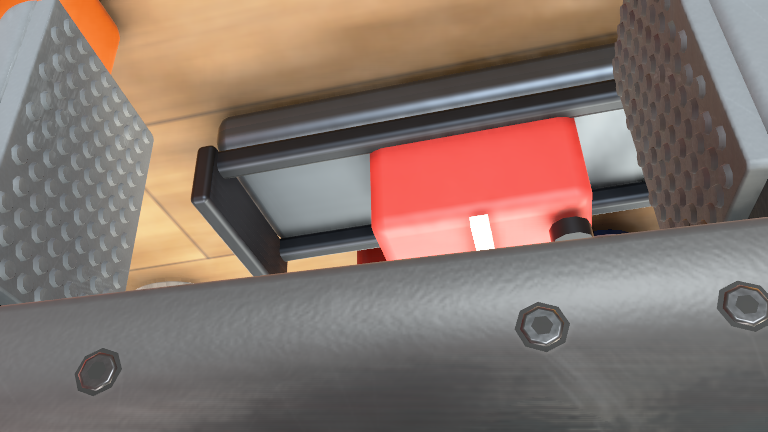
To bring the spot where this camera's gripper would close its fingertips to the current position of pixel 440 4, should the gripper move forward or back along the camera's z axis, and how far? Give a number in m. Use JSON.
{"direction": "forward", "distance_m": 0.186}

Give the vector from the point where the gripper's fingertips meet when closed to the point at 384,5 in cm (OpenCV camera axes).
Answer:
(0.5, -6.2, 18.6)

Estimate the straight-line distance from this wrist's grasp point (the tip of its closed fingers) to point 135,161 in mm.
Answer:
50

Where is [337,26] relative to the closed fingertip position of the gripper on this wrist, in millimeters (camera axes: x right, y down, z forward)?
(-16, -55, 195)

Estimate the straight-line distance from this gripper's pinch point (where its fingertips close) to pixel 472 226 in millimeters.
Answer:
184

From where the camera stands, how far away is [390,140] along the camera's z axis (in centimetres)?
33.3

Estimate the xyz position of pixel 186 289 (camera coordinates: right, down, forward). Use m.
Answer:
(-0.021, 0.008, 0.072)

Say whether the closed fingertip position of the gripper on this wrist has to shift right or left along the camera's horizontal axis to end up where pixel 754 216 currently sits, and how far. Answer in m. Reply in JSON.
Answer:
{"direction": "right", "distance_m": 0.050}

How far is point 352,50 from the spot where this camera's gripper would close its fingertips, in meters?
0.213

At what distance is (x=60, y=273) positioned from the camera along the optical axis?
0.107 m

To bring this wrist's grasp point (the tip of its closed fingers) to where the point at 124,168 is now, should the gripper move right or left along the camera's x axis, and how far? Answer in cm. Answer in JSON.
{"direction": "left", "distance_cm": 4.4}

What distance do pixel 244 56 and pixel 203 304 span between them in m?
0.283

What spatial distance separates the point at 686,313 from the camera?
0.203ft

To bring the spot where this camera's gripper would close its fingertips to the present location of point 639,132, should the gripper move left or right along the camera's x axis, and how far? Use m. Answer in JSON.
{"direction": "right", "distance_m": 0.049}

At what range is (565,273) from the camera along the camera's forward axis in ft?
0.216

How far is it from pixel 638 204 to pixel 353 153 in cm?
16.4

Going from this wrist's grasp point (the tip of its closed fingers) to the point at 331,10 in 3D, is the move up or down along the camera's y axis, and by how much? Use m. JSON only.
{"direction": "up", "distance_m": 0.060}

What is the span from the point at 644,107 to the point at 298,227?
0.318m

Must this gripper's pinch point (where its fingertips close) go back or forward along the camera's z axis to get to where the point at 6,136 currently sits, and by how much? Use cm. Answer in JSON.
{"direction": "back", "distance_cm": 2.7}

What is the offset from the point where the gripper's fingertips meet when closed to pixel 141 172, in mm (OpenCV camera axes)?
(-43, 24, 11)
